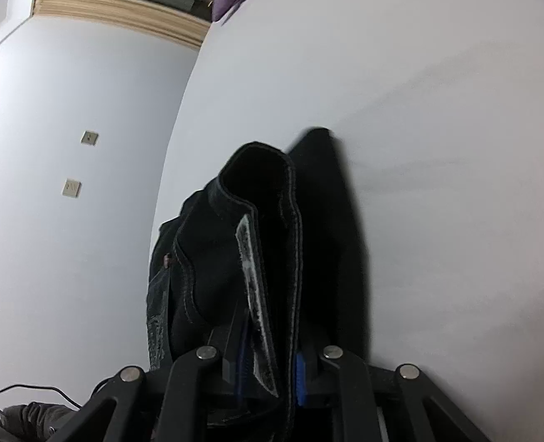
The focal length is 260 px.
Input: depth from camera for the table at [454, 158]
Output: 9.6 cm.
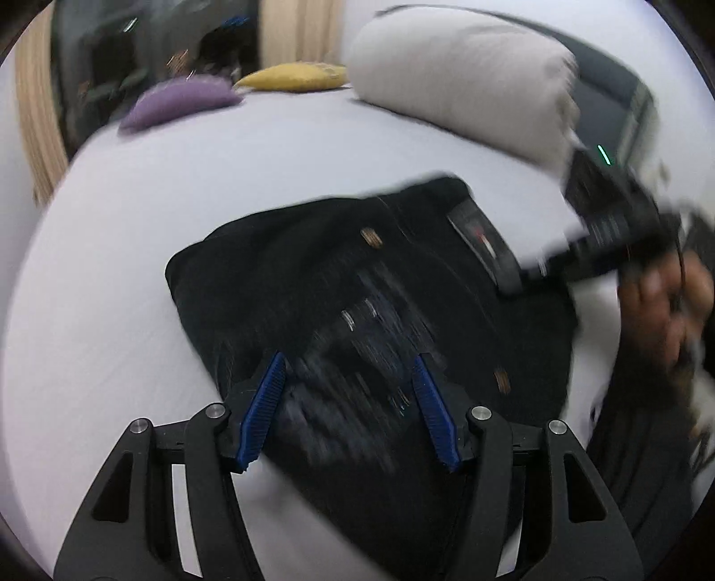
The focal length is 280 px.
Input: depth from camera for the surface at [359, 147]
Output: 41.6 cm.
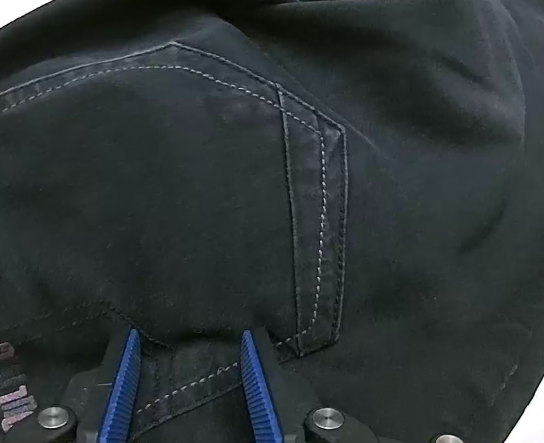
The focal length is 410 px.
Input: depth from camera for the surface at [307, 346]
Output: 13.2 cm.
